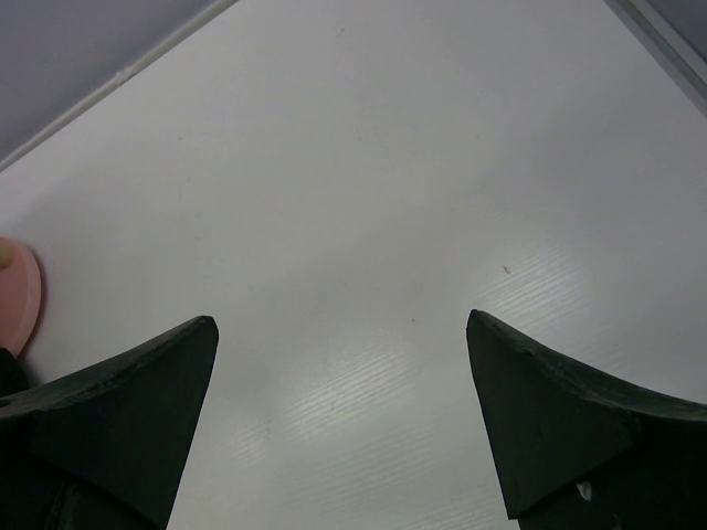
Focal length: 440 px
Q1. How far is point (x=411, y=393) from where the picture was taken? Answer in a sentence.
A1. It's 14.6 in away.

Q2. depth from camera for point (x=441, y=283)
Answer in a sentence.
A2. Its depth is about 15.1 in.

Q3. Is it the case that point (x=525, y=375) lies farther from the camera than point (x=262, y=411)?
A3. Nope.

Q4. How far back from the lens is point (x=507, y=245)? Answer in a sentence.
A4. The camera is 14.6 in from point (x=507, y=245).

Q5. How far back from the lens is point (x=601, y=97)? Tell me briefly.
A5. 14.7 in or so.

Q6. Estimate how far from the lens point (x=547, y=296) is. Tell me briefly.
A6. Roughly 13.9 in from the viewpoint.

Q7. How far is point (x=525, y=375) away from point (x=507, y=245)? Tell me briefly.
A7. About 11.5 in.

